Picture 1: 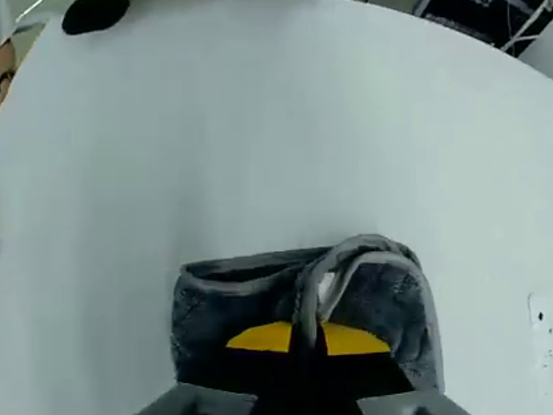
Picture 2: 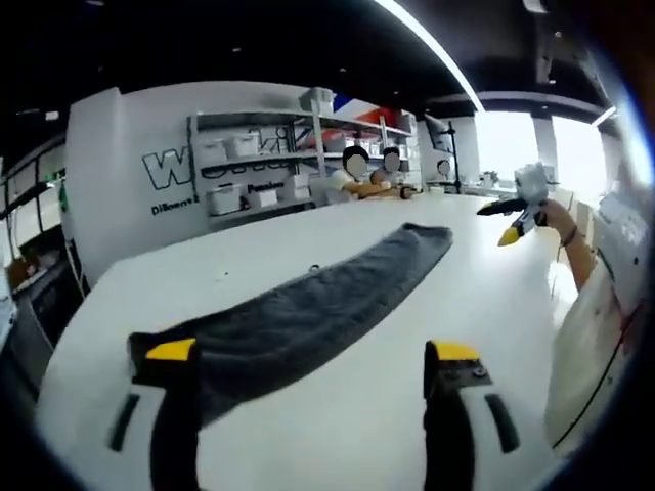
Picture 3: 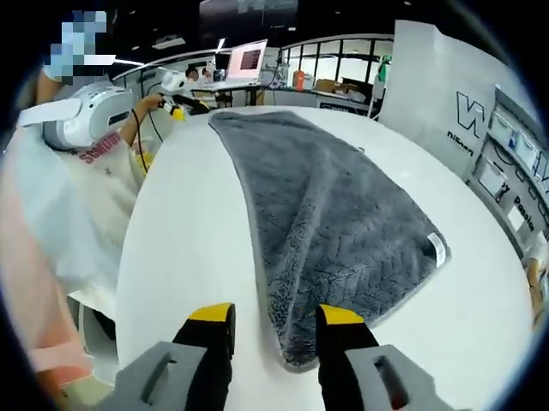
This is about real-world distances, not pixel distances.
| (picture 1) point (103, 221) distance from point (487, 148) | 15.8 inches |
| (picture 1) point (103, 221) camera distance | 7.1 inches |
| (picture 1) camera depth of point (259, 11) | 11.3 inches |
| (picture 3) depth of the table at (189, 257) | 6.9 inches |
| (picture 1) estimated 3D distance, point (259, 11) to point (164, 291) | 12.8 inches |
